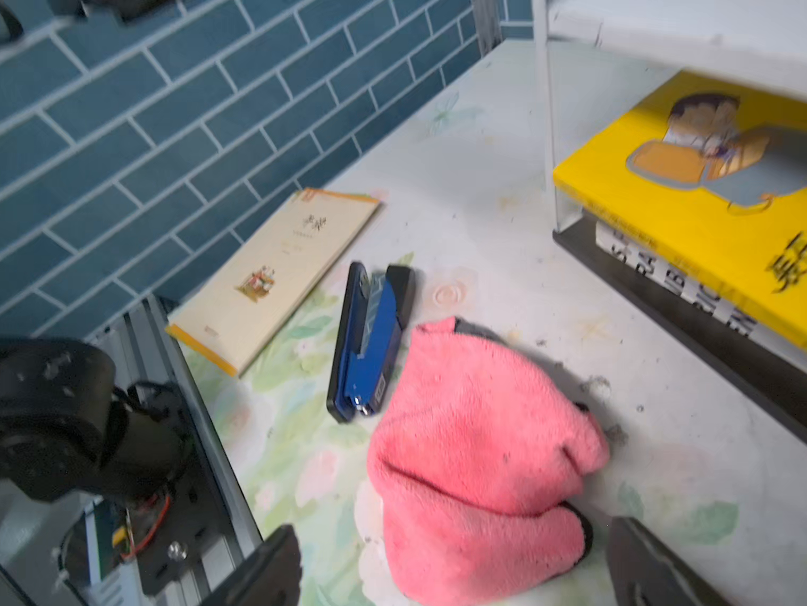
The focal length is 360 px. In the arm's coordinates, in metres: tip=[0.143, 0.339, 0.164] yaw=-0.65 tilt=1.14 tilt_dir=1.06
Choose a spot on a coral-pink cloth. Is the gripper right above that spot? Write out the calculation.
Coral-pink cloth: pixel (486, 446)
Going straight down, the gripper lands at: (518, 581)
Gap right in the image ≈ -0.009 m
Gap up in the image ≈ 0.063 m
Image right, in the arm's axes = (cos(yaw), sin(yaw)) = (cos(-0.65), sin(-0.65)) = (0.796, -0.605)
Image up, in the arm's axes = (-sin(yaw), cos(yaw)) = (0.605, 0.796)
Move = gap right × image right + gap up × image up = -0.009 × (0.796, -0.605) + 0.063 × (0.605, 0.796) = (0.031, 0.056) m
New position = tip + move = (0.143, 0.339) + (0.031, 0.056) = (0.174, 0.395) m
Length of the move = √(0.031² + 0.056²) = 0.064 m
Lined up (within 0.02 m)? 0.064 ≥ 0.02, so no
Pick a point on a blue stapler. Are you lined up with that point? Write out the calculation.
Blue stapler: pixel (380, 298)
Going straight down, the gripper lands at: (518, 581)
Gap right in the image ≈ -0.104 m
Gap up in the image ≈ 0.209 m
Image right, in the arm's axes = (cos(yaw), sin(yaw)) = (cos(-0.65), sin(-0.65)) = (0.796, -0.605)
Image up, in the arm's axes = (-sin(yaw), cos(yaw)) = (0.605, 0.796)
Move = gap right × image right + gap up × image up = -0.104 × (0.796, -0.605) + 0.209 × (0.605, 0.796) = (0.044, 0.229) m
New position = tip + move = (0.143, 0.339) + (0.044, 0.229) = (0.187, 0.568) m
Length of the move = √(0.044² + 0.229²) = 0.233 m
Lined up (within 0.02 m)? 0.233 ≥ 0.02, so no
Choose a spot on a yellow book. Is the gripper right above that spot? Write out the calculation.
Yellow book: pixel (791, 200)
Going straight down, the gripper lands at: (518, 581)
Gap right in the image ≈ 0.174 m
Gap up in the image ≈ 0.154 m
Image right, in the arm's axes = (cos(yaw), sin(yaw)) = (cos(-0.65), sin(-0.65)) = (0.796, -0.605)
Image up, in the arm's axes = (-sin(yaw), cos(yaw)) = (0.605, 0.796)
Move = gap right × image right + gap up × image up = 0.174 × (0.796, -0.605) + 0.154 × (0.605, 0.796) = (0.232, 0.017) m
New position = tip + move = (0.143, 0.339) + (0.232, 0.017) = (0.375, 0.356) m
Length of the move = √(0.232² + 0.017²) = 0.233 m
Lined up (within 0.02 m)? 0.233 ≥ 0.02, so no
